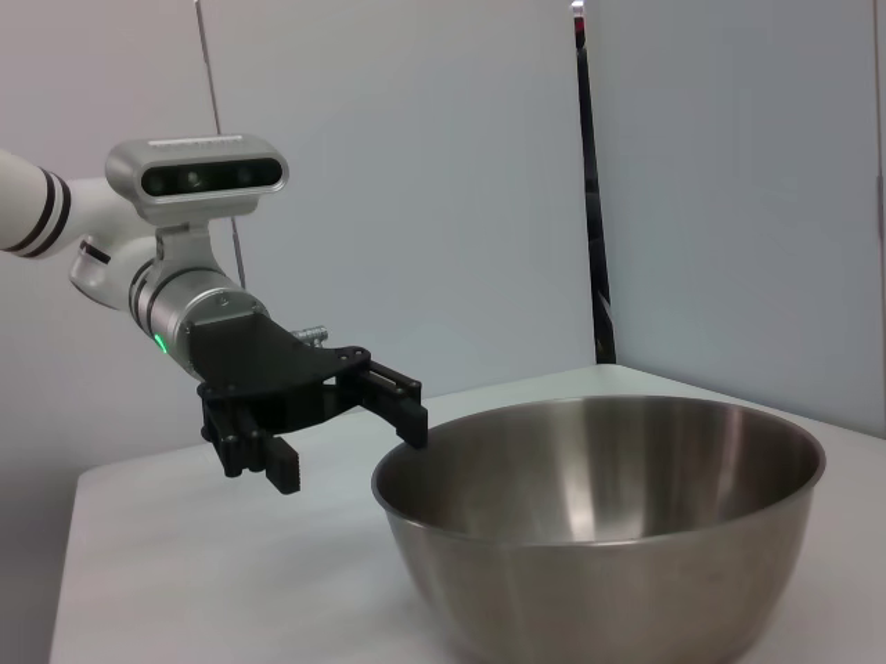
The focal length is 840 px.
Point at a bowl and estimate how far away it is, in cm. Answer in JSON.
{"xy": [601, 529], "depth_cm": 50.3}
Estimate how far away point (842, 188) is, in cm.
67.5
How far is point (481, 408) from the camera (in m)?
0.89
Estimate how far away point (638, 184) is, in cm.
93.8
